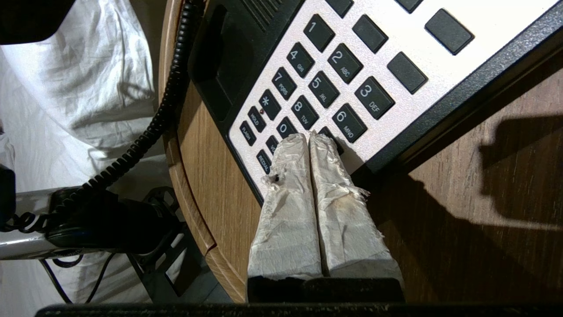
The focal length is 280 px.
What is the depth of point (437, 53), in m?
0.099
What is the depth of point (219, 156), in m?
0.243
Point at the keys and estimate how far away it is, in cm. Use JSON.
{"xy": [325, 88], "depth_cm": 13.4}
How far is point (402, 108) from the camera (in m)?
0.111
